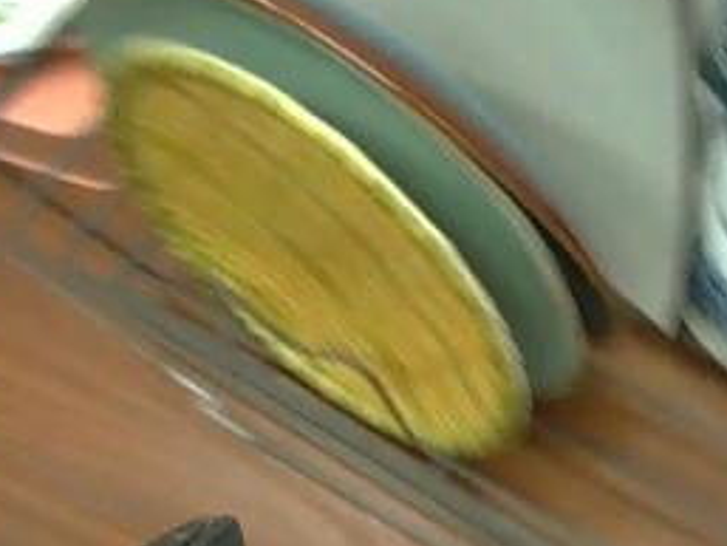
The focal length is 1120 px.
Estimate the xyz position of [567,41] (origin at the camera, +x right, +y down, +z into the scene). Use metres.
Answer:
(0.060, -0.067, 0.328)

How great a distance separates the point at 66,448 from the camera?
498 millimetres

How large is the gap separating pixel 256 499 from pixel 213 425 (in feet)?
0.130

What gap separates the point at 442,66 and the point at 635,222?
0.083 meters

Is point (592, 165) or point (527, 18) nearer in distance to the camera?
point (527, 18)

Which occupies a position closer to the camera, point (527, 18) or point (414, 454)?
point (527, 18)

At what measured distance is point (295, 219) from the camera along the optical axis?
38.0cm

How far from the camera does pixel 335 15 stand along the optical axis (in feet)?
0.977

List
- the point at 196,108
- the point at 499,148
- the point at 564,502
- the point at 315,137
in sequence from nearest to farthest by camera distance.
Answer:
1. the point at 499,148
2. the point at 315,137
3. the point at 196,108
4. the point at 564,502

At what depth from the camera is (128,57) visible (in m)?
0.362

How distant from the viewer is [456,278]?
0.319m

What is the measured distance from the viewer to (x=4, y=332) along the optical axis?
0.536 meters

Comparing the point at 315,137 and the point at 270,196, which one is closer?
the point at 315,137

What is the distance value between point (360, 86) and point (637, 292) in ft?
0.531

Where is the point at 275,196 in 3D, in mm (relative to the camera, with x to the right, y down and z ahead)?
(-27, -24, 378)

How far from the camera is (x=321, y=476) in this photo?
458 millimetres

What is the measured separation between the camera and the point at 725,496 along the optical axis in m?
0.405

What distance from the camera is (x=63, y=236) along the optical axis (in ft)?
1.813

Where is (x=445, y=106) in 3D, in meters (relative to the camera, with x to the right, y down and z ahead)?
(0.022, -0.042, 0.290)

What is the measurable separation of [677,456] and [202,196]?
20.2cm

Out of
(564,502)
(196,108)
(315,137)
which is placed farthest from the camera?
(564,502)

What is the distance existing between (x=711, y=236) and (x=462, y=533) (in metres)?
0.150

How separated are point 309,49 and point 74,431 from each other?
0.845 ft
